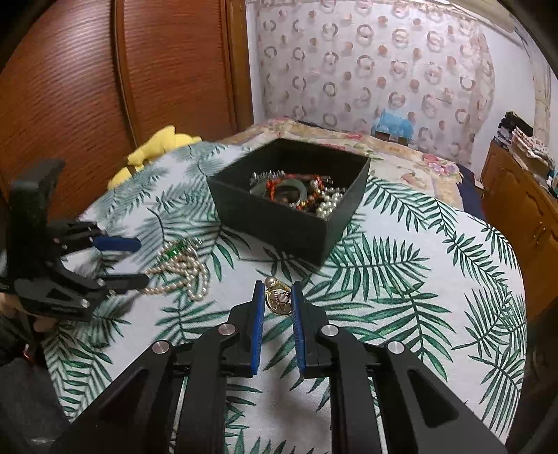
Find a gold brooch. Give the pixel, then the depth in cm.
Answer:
(279, 300), 12.8 cm

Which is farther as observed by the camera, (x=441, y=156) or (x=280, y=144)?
(x=441, y=156)

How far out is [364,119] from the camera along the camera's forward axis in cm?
167.8

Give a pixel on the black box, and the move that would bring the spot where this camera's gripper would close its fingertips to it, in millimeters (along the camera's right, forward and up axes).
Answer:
(272, 220), offset (-6, 50, 49)

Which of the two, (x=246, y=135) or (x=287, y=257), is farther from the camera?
(x=246, y=135)

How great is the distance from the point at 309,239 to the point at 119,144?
3.348 feet

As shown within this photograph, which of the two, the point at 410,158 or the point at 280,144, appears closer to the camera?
the point at 280,144

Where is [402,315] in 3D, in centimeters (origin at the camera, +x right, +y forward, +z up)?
(10.0, 14.3, -6.4)

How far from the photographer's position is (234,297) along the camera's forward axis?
17.0 centimetres

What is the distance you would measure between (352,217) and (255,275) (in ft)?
0.41

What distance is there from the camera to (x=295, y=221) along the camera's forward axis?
163mm

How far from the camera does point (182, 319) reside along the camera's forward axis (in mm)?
156

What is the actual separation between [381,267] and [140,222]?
0.30 meters

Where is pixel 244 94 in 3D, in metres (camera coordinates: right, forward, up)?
(-0.345, 1.881, 1.479)

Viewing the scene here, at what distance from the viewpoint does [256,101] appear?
81.38 inches

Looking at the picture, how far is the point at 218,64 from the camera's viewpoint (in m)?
0.96

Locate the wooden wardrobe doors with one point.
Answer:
(70, 104)

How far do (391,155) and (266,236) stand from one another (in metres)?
1.15

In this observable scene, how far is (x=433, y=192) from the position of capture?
76.6 cm

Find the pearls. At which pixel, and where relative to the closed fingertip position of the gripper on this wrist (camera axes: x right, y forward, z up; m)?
[181, 269], offset (-0.093, 0.060, 0.004)

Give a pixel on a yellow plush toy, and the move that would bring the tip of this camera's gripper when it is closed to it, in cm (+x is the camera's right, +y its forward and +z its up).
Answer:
(153, 150), offset (-43.6, 49.2, 33.6)

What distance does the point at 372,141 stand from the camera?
3.765 feet
